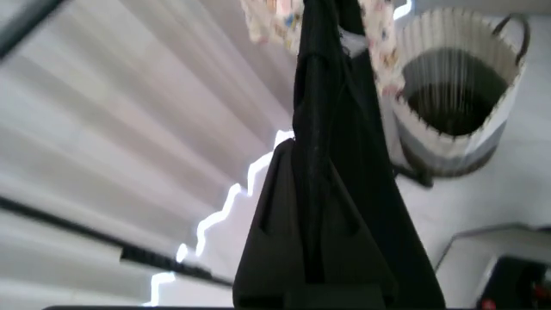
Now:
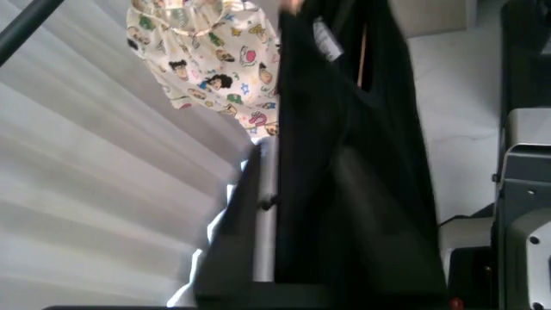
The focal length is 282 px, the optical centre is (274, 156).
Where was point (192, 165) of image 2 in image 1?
[249, 104]
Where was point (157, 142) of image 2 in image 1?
[223, 73]
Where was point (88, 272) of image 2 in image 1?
[140, 176]
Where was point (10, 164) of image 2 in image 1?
[96, 61]
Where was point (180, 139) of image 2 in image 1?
[244, 76]
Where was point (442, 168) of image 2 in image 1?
[513, 173]
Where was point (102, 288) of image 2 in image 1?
[149, 193]
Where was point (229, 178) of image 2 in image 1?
[280, 126]
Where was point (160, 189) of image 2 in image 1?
[215, 120]
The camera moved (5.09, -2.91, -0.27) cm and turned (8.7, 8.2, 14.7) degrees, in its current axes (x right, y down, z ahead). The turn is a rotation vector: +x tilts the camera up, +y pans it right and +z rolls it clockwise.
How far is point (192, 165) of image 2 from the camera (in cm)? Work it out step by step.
Same point in image 1: (249, 104)
Lens distortion: small
With the camera's turn undone = (249, 104) rotated by (-8.7, -8.2, -14.7) degrees = (201, 160)
Shift in x = 201 - 192 = 9 px, too small to triangulate
Depth by eye ~ 139.5 cm
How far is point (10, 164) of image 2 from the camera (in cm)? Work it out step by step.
Same point in image 1: (96, 61)
Lens distortion: too large to triangulate
Depth by eye ~ 86.0 cm
